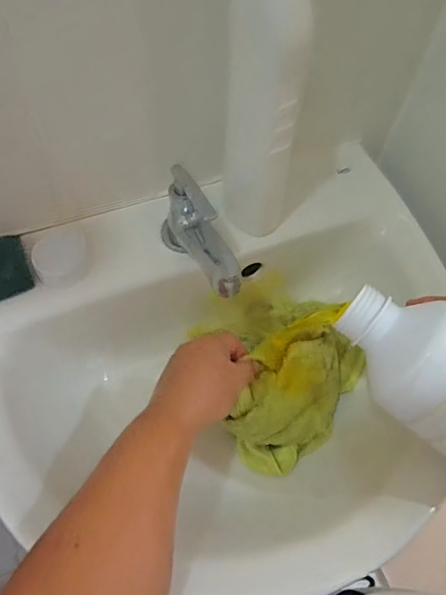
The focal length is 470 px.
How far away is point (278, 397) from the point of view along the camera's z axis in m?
0.433

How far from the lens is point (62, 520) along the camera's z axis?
11.41 inches

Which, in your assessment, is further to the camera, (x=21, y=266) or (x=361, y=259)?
(x=361, y=259)

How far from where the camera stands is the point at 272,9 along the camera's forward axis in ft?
1.053

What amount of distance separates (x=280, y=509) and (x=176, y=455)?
138mm

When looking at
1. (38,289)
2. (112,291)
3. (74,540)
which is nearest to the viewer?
(74,540)

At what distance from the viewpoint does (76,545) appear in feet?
0.889

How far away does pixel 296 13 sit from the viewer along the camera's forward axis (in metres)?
0.317

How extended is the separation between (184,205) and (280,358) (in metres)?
0.170

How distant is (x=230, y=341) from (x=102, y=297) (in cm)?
15.2

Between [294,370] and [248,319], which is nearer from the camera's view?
[294,370]

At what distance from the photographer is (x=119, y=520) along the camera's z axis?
0.917 feet

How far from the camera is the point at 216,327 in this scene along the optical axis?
1.762ft

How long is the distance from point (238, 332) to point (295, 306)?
0.073m

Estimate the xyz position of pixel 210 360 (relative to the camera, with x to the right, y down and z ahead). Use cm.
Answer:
(-1.0, 5.0, 37.2)

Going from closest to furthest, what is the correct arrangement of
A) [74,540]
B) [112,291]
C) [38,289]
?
[74,540] < [38,289] < [112,291]

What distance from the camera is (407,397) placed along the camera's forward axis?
1.051ft

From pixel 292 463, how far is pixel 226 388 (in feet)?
0.464

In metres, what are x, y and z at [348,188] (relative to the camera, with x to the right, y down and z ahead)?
(0.144, -0.125, 0.538)

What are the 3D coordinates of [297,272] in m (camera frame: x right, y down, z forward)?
(0.087, -0.029, 0.546)

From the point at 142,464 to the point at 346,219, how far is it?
1.171ft

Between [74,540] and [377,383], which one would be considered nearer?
[74,540]

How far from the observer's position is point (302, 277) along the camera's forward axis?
1.789ft
